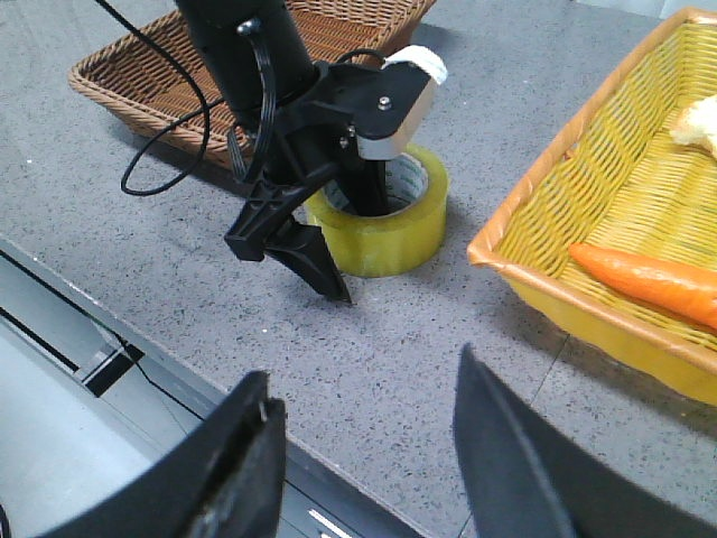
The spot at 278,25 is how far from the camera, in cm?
29.5 cm.
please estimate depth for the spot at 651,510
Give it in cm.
6.3 cm.
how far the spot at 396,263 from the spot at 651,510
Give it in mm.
346 mm.
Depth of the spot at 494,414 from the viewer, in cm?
8.9 cm.
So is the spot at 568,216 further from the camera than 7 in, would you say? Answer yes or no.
Yes.
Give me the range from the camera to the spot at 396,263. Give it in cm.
40.8 cm.
